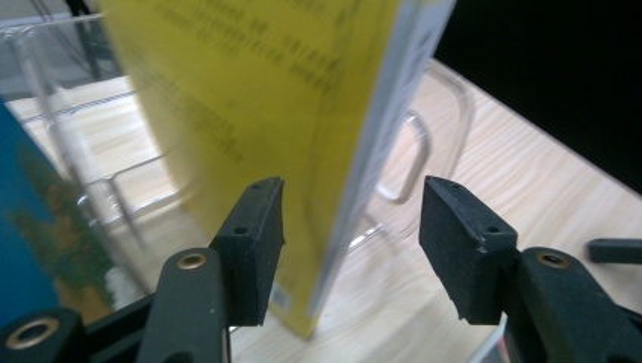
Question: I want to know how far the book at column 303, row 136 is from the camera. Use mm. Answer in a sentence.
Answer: Relative to the camera, the book at column 303, row 136 sits at a depth of 100 mm.

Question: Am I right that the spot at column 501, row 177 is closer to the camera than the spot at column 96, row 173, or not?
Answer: No.

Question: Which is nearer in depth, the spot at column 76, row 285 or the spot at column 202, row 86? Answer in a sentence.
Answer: Looking at the spot at column 76, row 285 and the spot at column 202, row 86, the camera sits closer to the spot at column 202, row 86.

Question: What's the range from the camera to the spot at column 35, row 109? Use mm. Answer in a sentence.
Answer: Measured from the camera, the spot at column 35, row 109 is 299 mm away.

